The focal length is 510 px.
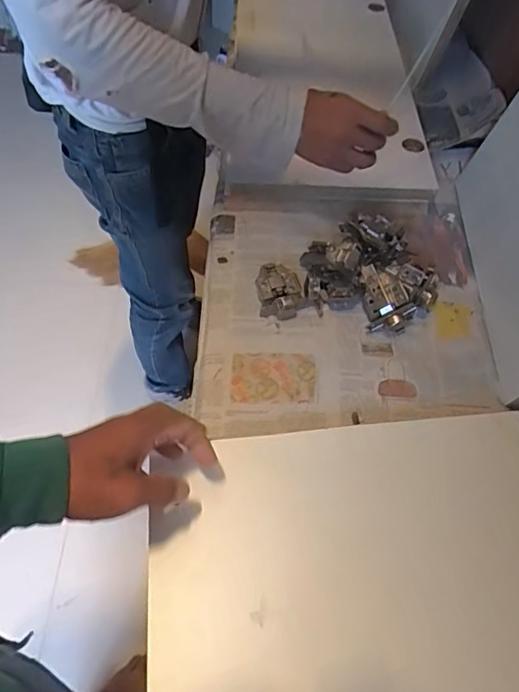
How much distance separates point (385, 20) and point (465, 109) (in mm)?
256

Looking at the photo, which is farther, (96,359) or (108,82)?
(96,359)

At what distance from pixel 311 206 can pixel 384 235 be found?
0.137 meters

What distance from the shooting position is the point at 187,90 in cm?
56.0

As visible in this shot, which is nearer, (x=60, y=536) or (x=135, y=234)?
(x=135, y=234)

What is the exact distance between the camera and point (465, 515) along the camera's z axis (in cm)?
53.4

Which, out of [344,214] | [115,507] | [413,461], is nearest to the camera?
[115,507]

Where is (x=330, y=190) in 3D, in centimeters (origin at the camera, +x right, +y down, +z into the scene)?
(9.9, -21.7, 70.8)

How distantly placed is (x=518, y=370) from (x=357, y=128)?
42.1 cm

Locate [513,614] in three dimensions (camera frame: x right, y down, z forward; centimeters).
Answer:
(25.0, 26.4, 49.9)

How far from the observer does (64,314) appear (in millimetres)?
1761

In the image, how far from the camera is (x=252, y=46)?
2.769 feet

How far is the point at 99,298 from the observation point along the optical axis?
5.501 ft

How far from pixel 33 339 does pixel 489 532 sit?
65.57 inches

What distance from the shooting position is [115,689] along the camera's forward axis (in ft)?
3.357

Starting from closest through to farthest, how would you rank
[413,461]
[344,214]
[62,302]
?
1. [413,461]
2. [344,214]
3. [62,302]

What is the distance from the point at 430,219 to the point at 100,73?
1.517 ft

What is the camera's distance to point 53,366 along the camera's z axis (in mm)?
1857

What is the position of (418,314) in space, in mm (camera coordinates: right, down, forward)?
(198, -39, 630)

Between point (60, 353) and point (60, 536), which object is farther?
point (60, 353)

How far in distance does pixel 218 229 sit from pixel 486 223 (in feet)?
1.227

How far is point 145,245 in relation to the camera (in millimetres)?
873

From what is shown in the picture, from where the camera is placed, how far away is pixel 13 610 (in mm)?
1104
